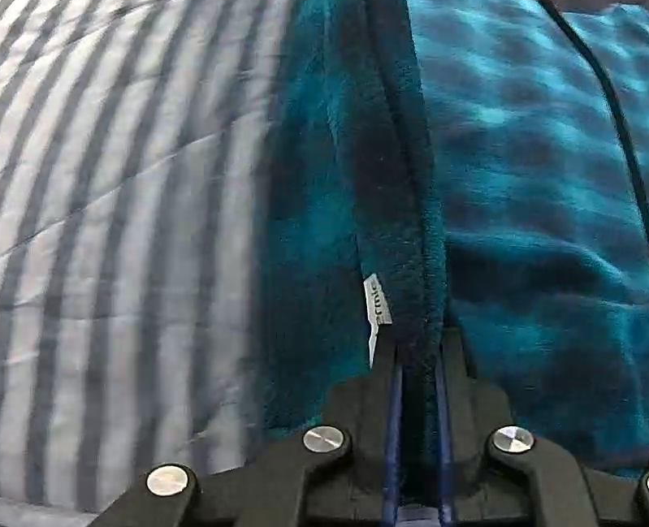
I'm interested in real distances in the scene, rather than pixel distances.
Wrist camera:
Prompt: Distance from pixel (x=333, y=516) to pixel (x=459, y=0)?
Response: Approx. 0.375 metres.

Prompt: From where the camera sits, does pixel (x=209, y=82) lie nearer than pixel (x=459, y=0)? Write 1 for yes and 0 for no.
Response: 1

Prompt: Estimate the distance between the camera and pixel (x=505, y=192).
Response: Approx. 0.257 metres.

Prompt: So which is further, pixel (x=37, y=7) or pixel (x=333, y=516)?
Response: Pixel (x=37, y=7).

